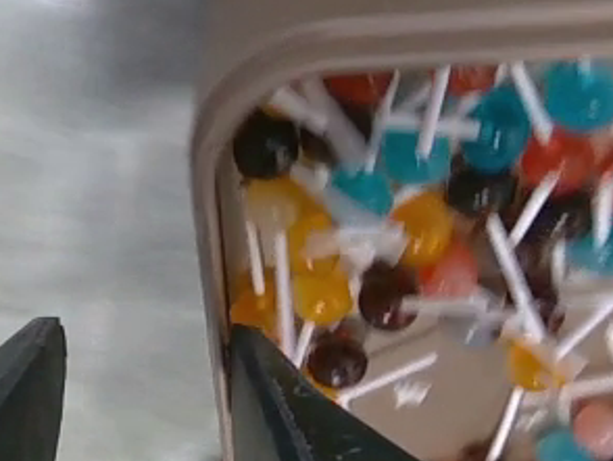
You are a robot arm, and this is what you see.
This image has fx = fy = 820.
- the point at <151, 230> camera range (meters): 0.19
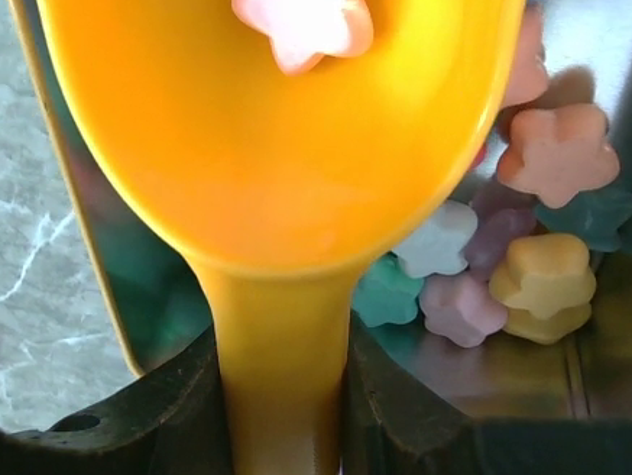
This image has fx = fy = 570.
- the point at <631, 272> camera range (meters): 0.13
